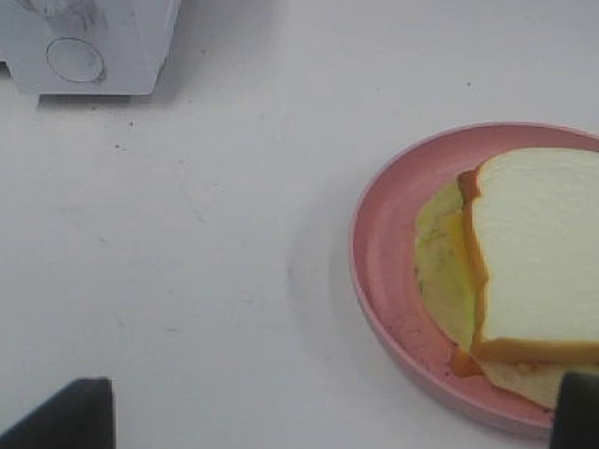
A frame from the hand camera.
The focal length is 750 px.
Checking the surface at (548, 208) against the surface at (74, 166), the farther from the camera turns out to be the surface at (74, 166).
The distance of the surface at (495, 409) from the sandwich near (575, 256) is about nine centimetres.
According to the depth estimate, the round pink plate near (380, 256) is forty-two centimetres from the camera.
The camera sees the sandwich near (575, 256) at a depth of thirty-seven centimetres.
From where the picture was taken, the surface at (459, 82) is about fifty-five centimetres away.
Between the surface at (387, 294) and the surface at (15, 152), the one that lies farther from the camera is the surface at (15, 152).
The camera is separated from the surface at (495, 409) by thirty-four centimetres.
